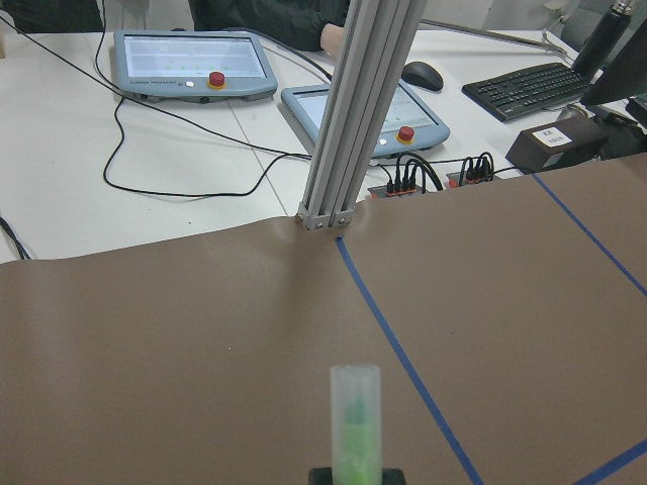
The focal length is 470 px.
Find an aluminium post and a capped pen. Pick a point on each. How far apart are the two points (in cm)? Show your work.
Aluminium post: at (350, 110), depth ≈ 47.1 cm
Capped pen: at (356, 420), depth ≈ 14.9 cm
Gap in the image plane ≈ 19.1 cm
Depth gap = 47.1 - 14.9 = 32.2 cm
Total distance = √(gap in the image plane² + depth gap²) = √(19.1² + 32.2²) = 37.4 cm
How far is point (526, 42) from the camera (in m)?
1.366
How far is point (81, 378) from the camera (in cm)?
42.2
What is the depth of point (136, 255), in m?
0.519
